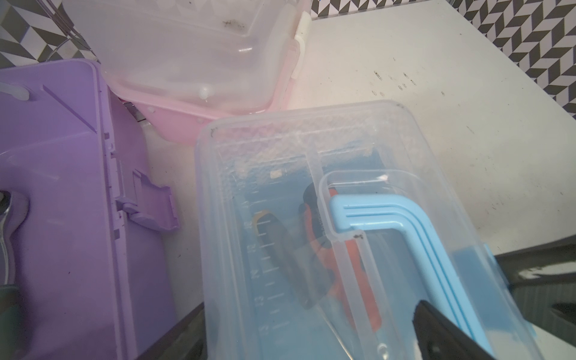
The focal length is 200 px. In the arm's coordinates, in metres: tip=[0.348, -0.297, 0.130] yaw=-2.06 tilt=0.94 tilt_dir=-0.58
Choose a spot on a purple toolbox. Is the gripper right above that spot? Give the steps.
Purple toolbox: at (62, 186)
Where the gripper would land: (286, 299)
Gap right in the image ≈ -0.246 m
Gap up in the image ≈ 0.104 m
Image right, in the arm's axes = (cos(yaw), sin(yaw)) = (cos(-2.06), sin(-2.06)) = (-0.470, -0.883)
Image up, in the arm's axes = (-sin(yaw), cos(yaw)) = (0.883, -0.470)
Move = gap right × image right + gap up × image up = -0.246 × (-0.470, -0.883) + 0.104 × (0.883, -0.470) = (0.207, 0.168) m
New position = tip + move = (0.348, -0.297) + (0.207, 0.168) = (0.555, -0.129) m
Distance to move = √(0.207² + 0.168²) = 0.267 m
Lined up (within 0.02 m)? 0.267 ≥ 0.02, so no
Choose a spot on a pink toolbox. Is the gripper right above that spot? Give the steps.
Pink toolbox: at (186, 62)
Where the gripper would land: (286, 299)
Gap right in the image ≈ -0.094 m
Gap up in the image ≈ 0.168 m
Image right, in the arm's axes = (cos(yaw), sin(yaw)) = (cos(-2.06), sin(-2.06)) = (-0.470, -0.883)
Image up, in the arm's axes = (-sin(yaw), cos(yaw)) = (0.883, -0.470)
Move = gap right × image right + gap up × image up = -0.094 × (-0.470, -0.883) + 0.168 × (0.883, -0.470) = (0.193, 0.004) m
New position = tip + move = (0.348, -0.297) + (0.193, 0.004) = (0.541, -0.293) m
Distance to move = √(0.193² + 0.004²) = 0.193 m
Lined up (within 0.02 m)? 0.193 ≥ 0.02, so no
